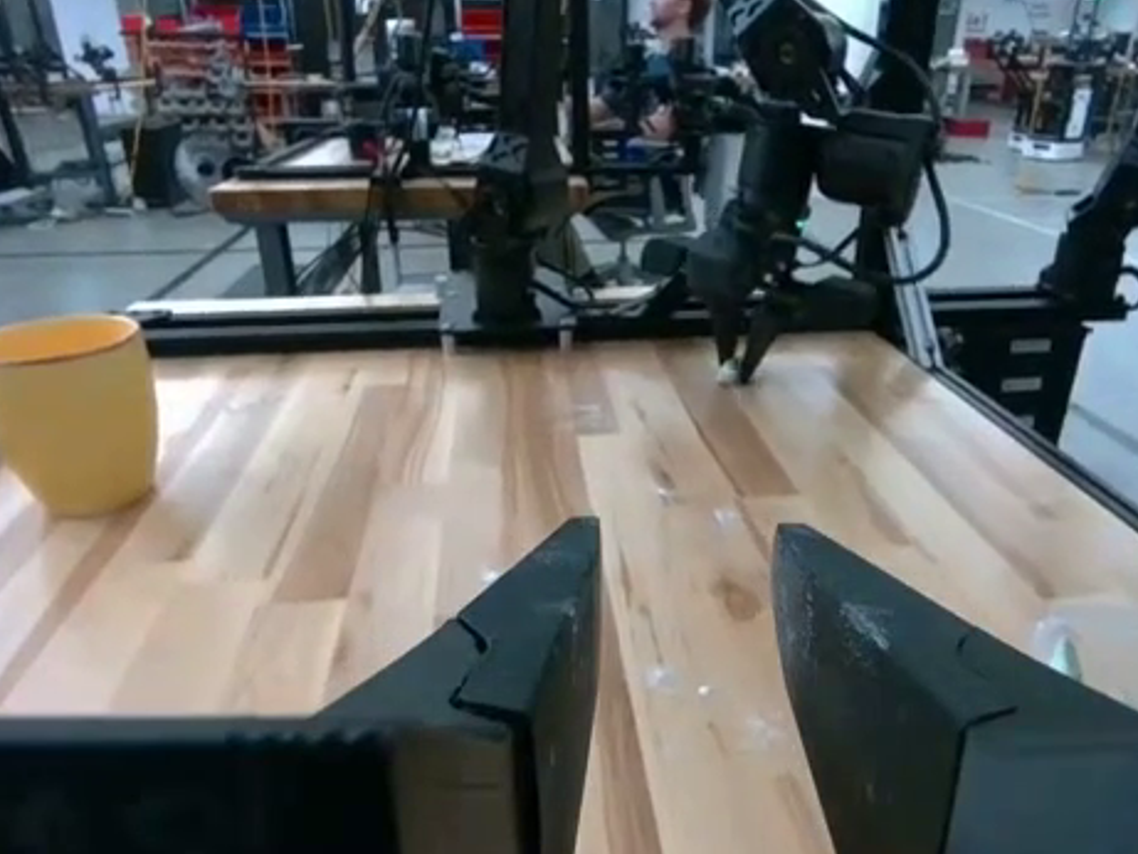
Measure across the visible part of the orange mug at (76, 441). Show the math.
Real size ≈ 12.1 cm
Endpoints: (46, 319), (94, 513)
Size in pixels = √((94 − 46)² + (513 − 319)²) = 200 px
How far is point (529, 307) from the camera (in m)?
0.75
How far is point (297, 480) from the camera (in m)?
0.51
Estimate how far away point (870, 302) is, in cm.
77.5
